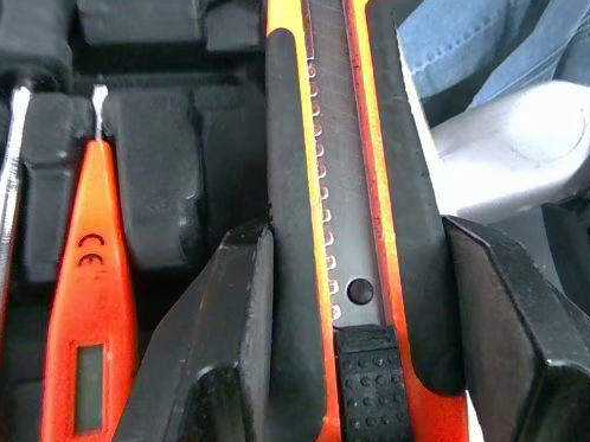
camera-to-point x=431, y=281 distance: 92 mm.
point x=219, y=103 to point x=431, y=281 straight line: 88 mm.
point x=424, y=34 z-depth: 863 mm.
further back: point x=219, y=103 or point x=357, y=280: Point x=219, y=103.
